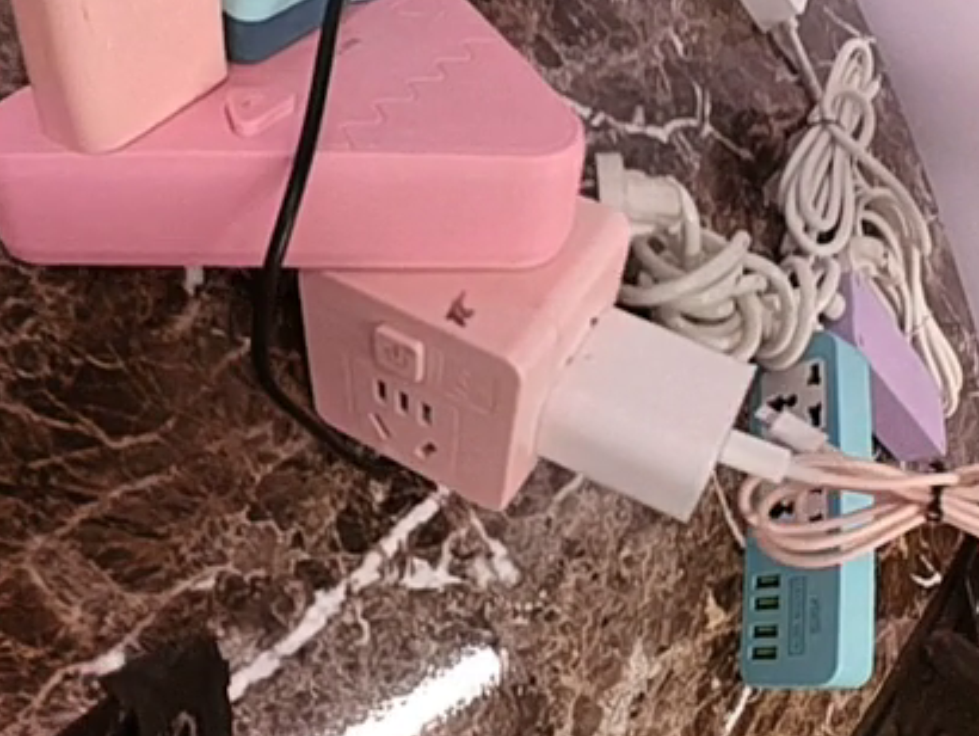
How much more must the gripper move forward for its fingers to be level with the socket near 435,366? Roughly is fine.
0.08 m
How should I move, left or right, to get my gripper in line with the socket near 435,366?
left
